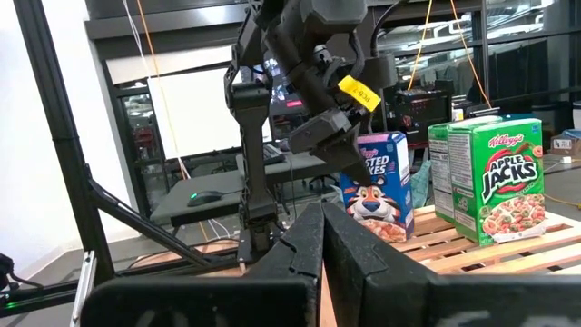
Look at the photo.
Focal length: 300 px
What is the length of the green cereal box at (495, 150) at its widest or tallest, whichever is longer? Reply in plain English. 12.3 cm or so.
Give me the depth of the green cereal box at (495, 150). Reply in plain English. I'd say 29.0 cm.
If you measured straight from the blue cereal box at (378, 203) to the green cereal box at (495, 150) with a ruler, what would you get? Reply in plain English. Straight line: 12.9 cm.
